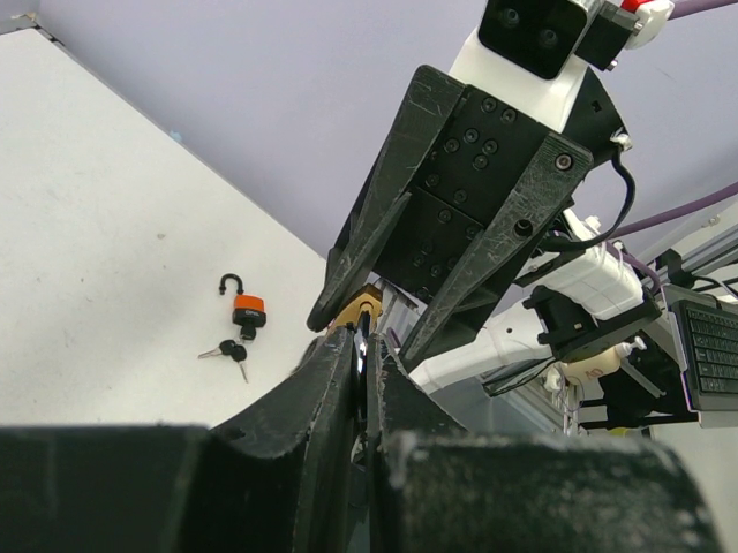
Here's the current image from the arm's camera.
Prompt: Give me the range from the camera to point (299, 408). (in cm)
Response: 8.6

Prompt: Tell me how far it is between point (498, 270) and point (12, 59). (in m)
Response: 0.852

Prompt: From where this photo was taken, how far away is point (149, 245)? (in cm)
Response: 70.7

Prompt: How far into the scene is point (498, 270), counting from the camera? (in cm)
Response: 21.9

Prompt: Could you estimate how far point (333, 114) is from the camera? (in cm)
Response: 78.7

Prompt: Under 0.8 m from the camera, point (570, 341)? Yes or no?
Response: yes

